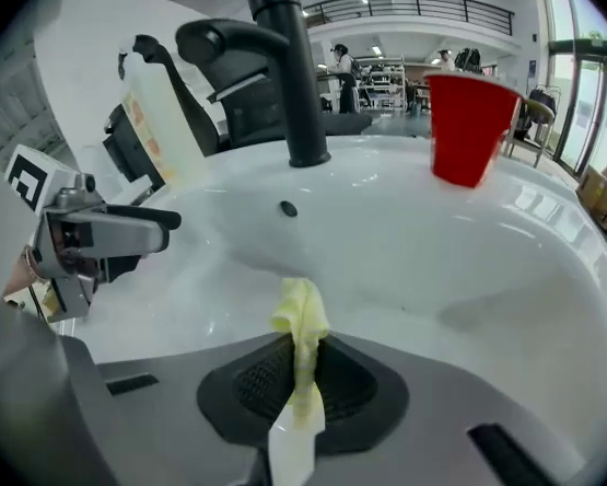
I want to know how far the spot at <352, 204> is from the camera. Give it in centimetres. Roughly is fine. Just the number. 12
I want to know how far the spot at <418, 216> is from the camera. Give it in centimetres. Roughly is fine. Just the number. 10
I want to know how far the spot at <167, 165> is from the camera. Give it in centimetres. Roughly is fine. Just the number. 23
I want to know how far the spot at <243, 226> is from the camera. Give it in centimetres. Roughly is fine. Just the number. 20
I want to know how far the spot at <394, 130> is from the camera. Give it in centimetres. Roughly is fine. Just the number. 191
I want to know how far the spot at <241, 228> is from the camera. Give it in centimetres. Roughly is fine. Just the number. 21
